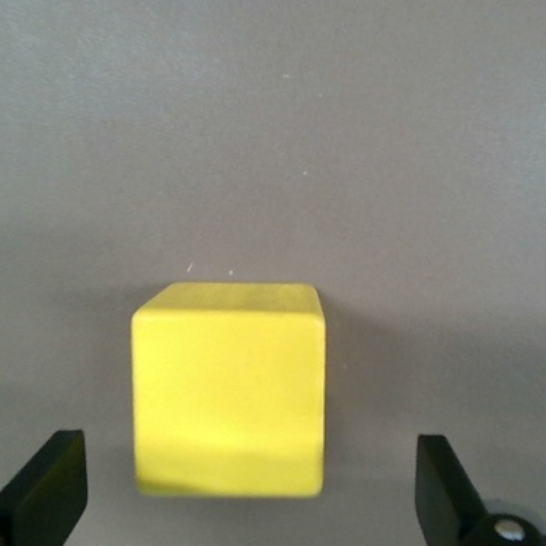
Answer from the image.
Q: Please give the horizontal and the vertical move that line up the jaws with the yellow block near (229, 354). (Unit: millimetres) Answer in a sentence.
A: That's 6 millimetres to the left and 33 millimetres up.
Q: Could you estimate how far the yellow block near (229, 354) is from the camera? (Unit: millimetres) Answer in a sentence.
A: It's 145 millimetres away.
